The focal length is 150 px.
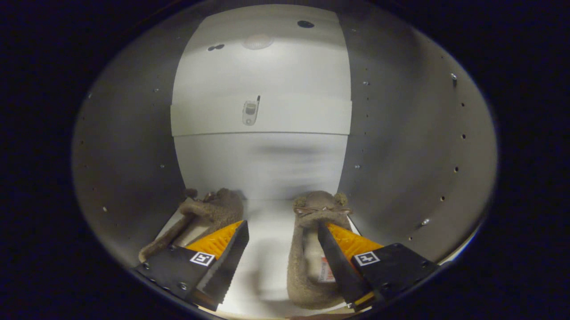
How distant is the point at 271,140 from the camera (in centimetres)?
24.1

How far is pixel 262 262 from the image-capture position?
0.512 ft

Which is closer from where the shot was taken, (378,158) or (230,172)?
(378,158)

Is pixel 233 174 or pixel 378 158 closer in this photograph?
pixel 378 158

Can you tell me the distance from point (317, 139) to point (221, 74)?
220mm

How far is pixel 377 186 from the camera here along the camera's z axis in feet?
0.548

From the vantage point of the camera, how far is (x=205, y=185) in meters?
0.268

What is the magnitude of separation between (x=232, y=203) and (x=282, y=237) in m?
0.098

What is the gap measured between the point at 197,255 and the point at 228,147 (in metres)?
0.211

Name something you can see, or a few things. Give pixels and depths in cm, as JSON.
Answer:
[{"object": "shoe cabinet", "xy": [401, 146], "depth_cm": 12.4}, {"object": "white cabinet floor", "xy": [266, 235], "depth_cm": 20.7}, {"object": "white crosspiece", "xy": [303, 118], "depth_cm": 22.9}, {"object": "small metal fitting", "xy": [250, 111], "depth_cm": 21.9}]

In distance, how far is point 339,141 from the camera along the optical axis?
0.250 m

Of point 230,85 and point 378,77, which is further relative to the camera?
point 230,85

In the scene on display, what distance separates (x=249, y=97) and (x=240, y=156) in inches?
4.70

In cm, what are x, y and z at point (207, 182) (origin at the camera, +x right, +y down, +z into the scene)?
(-16.6, 3.9, 26.6)

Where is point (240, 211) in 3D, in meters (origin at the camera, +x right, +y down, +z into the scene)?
(-0.078, 0.085, 0.216)

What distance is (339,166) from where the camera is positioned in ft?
0.889

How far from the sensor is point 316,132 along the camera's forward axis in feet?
0.789

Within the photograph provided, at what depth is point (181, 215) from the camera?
21.9 centimetres
